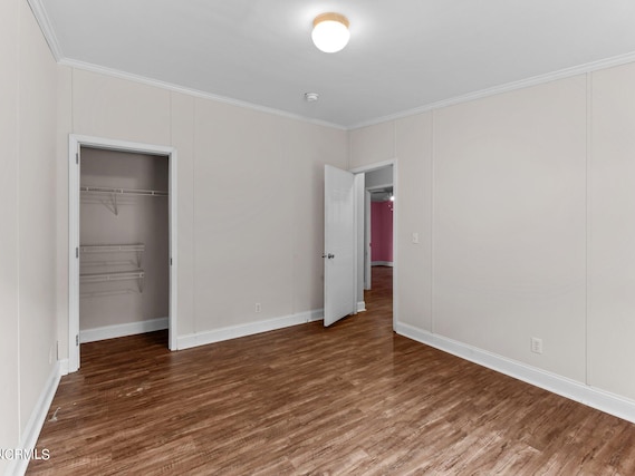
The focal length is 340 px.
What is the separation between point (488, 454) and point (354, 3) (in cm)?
283

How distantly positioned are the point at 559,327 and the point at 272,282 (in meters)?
2.92

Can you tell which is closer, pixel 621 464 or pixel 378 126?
pixel 621 464

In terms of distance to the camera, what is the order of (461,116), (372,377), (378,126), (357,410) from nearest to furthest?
(357,410) → (372,377) → (461,116) → (378,126)

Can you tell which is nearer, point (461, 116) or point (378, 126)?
point (461, 116)

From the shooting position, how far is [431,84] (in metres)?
3.31

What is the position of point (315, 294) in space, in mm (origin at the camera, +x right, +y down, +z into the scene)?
(-38, 779, 4724)

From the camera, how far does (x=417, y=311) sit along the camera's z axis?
4.07 m

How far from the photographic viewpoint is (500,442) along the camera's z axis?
2204 mm

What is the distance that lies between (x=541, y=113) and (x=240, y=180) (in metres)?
3.01

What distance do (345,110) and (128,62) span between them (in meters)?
2.33

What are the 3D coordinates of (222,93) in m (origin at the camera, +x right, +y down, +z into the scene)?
(-1.01, -1.54, 3.63)

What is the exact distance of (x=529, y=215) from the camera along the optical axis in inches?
123

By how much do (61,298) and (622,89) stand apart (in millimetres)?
4767

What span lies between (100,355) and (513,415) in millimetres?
3705

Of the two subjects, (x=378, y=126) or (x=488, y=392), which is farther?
(x=378, y=126)

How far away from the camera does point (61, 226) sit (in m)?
2.90

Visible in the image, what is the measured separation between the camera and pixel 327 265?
440 cm

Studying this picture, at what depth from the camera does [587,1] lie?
207cm

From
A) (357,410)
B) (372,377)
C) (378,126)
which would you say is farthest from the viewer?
(378,126)

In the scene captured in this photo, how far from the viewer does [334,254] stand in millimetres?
4529

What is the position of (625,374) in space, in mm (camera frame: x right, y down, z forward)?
(2262, 1001, 2610)

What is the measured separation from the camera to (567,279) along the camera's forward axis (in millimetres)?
2916
